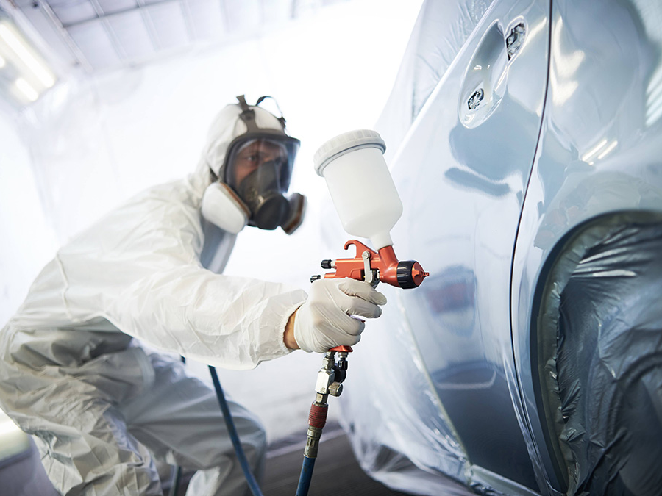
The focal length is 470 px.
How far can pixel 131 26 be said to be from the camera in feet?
7.15

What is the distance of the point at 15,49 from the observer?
6.87 feet

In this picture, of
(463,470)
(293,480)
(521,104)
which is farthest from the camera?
(293,480)

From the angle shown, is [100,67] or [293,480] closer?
[293,480]

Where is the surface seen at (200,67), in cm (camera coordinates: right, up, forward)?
(-70, 98, 257)

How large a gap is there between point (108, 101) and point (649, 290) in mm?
2724

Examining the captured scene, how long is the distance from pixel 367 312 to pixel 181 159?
203 cm

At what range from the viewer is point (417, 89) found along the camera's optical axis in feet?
3.57

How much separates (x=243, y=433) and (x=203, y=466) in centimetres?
18

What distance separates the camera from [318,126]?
242cm

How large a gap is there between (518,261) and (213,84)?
2.32m

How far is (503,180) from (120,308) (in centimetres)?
91

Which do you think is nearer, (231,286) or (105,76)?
(231,286)

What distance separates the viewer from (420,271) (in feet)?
2.64

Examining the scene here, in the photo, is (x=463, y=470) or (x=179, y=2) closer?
(x=463, y=470)

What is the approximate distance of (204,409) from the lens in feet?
5.95

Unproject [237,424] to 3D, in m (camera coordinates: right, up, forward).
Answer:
(-0.36, -0.67, 1.81)

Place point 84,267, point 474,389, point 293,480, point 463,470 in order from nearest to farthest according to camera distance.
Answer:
point 474,389 → point 463,470 → point 84,267 → point 293,480

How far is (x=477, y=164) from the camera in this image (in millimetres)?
756

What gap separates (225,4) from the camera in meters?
2.22

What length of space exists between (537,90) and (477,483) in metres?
0.84

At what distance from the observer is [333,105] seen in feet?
7.76

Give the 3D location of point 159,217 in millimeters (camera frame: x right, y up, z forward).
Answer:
(-492, 89, 1372)
